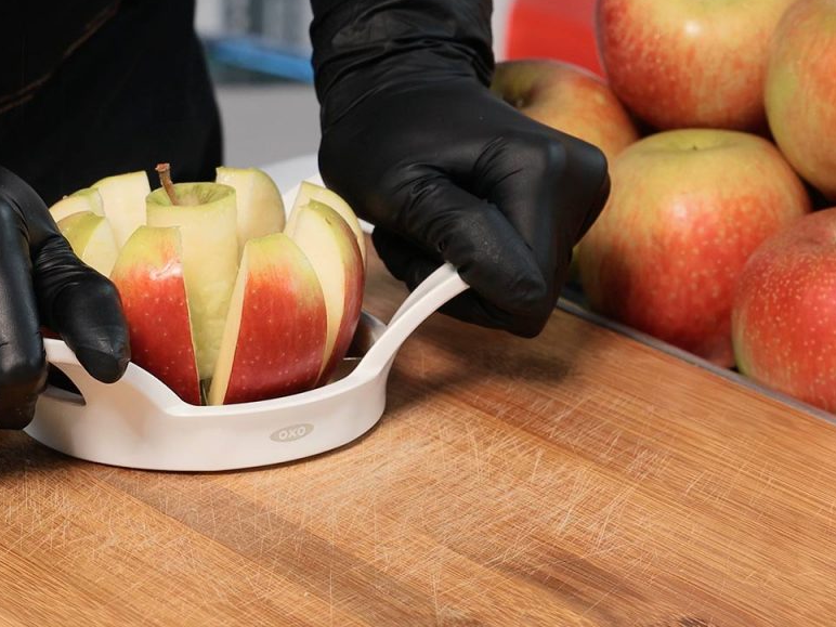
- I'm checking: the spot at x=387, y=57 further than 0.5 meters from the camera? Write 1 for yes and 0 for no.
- 1
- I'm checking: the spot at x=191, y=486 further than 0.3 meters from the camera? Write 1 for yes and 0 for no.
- 1
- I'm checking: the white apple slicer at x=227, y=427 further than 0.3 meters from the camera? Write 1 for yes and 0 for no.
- 1
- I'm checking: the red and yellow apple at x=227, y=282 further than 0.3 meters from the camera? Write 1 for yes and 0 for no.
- 1
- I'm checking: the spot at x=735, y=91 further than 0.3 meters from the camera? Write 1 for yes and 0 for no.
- 1
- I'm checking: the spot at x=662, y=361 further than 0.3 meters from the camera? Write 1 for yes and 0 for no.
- 1
